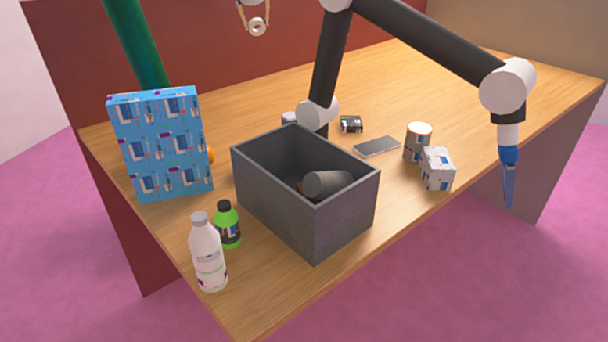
The box at (351, 124) is it farther from camera than the bottle at (206, 253)? Answer: yes
Compute the depth of pixel (375, 49) in camera coordinates. Reply in plain English. Answer: Approximately 2.034 m.
What's the range from the camera to pixel (282, 212)? Reply in plain English. Answer: That's 0.826 m.
Pixel (198, 145) nearer to the lens than the can at (415, 142)? Answer: yes
Where along the depth axis is pixel (386, 138), counting from the camera? Reply in plain English. Answer: Pixel (386, 138) sits about 1.253 m away.
I want to know how far the can at (415, 142) is from the box at (351, 124). Reply in plain English. Answer: Just about 0.269 m.
Can you tell me which is farther away, pixel (346, 10) or pixel (544, 178)? Reply in plain English. Answer: Pixel (544, 178) is more distant.
So how far away from us is pixel (453, 216) in this picture? Reply in plain English. Answer: Roughly 2.314 m.
